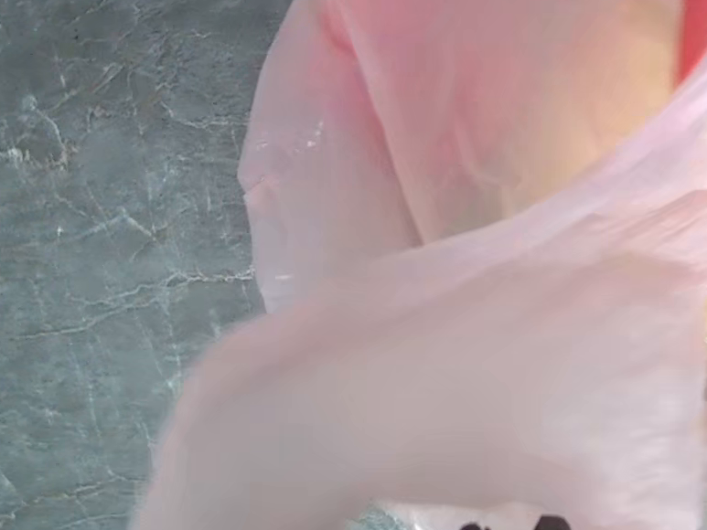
Along the viewing direction, how far away is the spot at pixel column 143, row 243? Answer in a sentence.
The picture puts the spot at pixel column 143, row 243 at a depth of 270 mm.
Along the viewing direction, how far away is the spot at pixel column 122, row 243? Answer in a sentence.
The camera depth at the spot at pixel column 122, row 243 is 272 mm.
So how far away from us is the spot at pixel column 193, row 293 in this picture? Answer in a sentence.
The range from the camera to the spot at pixel column 193, row 293 is 269 mm.
Quick check: how far is the spot at pixel column 122, row 243 from the spot at pixel column 18, row 456? Answer in a sentence.
The estimated distance from the spot at pixel column 18, row 456 to the spot at pixel column 122, row 243 is 93 mm.
The spot at pixel column 125, row 34 — depth? Answer in a sentence.
The range from the camera to the spot at pixel column 125, row 34 is 258 mm.
